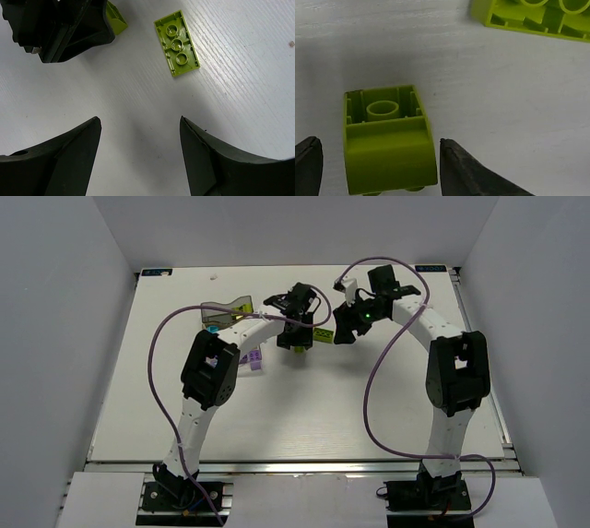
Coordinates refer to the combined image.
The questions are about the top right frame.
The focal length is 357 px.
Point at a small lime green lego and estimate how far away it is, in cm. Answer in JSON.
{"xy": [386, 139], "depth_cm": 12.7}
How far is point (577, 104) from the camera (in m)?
0.172
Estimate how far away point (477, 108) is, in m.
0.168
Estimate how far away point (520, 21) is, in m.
0.141
